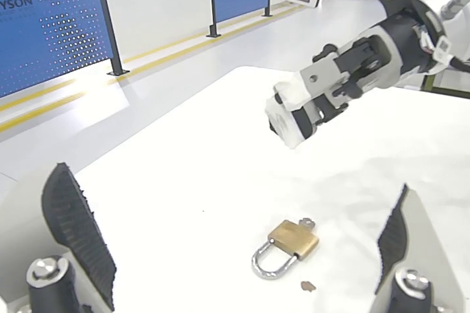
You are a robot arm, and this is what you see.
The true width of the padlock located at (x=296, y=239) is 4.0 centimetres.
